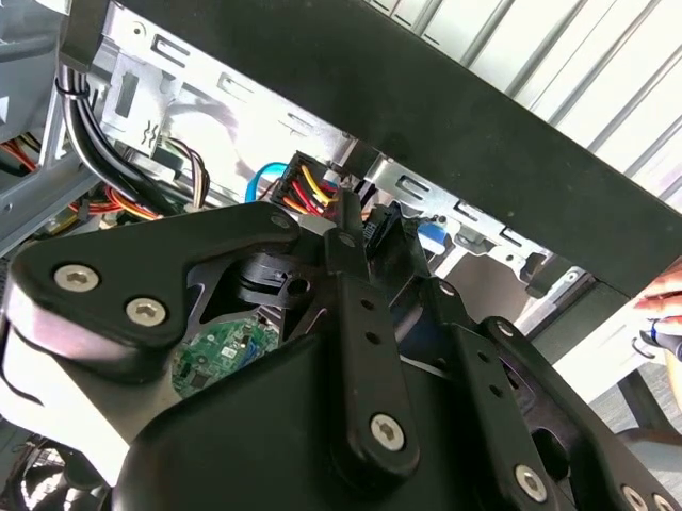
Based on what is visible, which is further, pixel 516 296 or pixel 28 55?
pixel 28 55

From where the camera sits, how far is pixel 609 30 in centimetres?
27.6

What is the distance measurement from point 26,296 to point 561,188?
0.502 ft

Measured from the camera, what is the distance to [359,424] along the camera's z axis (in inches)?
2.47

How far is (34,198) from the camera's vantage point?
0.220 meters

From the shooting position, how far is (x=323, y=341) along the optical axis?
0.085 metres

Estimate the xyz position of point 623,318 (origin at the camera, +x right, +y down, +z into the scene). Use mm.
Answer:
(269, 62, 395)

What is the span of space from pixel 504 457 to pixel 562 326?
13.0 cm

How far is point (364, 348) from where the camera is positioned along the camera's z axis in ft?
0.257

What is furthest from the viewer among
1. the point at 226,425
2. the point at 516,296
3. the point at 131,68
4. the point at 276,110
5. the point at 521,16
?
the point at 521,16

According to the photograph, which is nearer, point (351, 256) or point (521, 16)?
point (351, 256)

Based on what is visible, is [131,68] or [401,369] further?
[131,68]

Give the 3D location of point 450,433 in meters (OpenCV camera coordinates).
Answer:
(0.021, 0.034, 0.078)

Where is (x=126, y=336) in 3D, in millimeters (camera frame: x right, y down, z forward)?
(-33, 13, 64)

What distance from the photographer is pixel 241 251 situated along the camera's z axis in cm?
9.7

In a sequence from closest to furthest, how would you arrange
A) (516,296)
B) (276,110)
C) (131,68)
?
1. (276,110)
2. (516,296)
3. (131,68)

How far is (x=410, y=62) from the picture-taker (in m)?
0.127

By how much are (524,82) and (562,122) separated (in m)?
0.044

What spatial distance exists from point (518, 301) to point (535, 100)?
0.176 m

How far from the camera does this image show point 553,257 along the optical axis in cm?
16.8

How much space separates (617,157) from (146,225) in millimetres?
351

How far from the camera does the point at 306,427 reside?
66 millimetres

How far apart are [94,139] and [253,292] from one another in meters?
0.134
